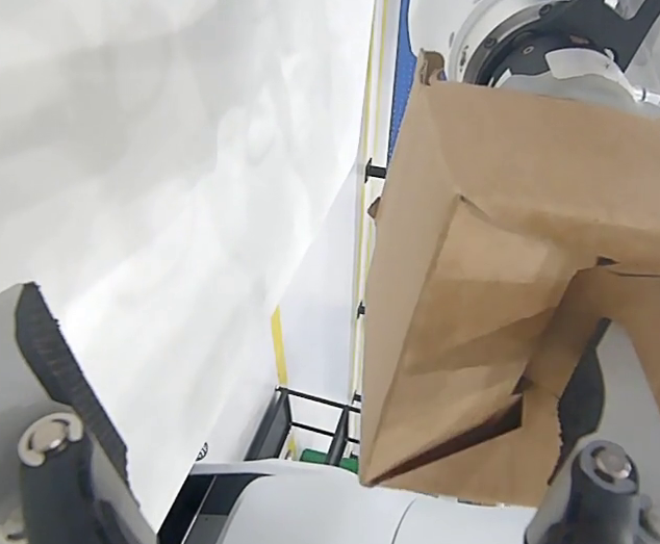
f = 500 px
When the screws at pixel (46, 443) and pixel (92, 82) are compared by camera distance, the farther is pixel (92, 82).
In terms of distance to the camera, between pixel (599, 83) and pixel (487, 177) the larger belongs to pixel (599, 83).
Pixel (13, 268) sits 16.9 centimeters from the camera.
